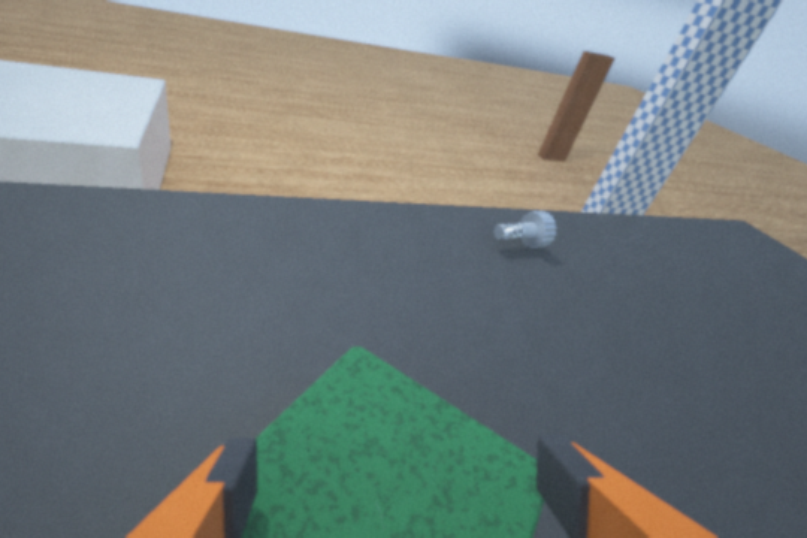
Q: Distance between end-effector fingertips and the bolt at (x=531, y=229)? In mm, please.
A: roughly 218 mm
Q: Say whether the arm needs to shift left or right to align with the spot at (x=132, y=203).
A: left
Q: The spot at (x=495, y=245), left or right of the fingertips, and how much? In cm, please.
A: 8.3 cm right
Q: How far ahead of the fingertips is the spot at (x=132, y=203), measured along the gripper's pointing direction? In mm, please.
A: roughly 157 mm
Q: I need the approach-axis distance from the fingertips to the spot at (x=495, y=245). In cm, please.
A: roughly 18.9 cm
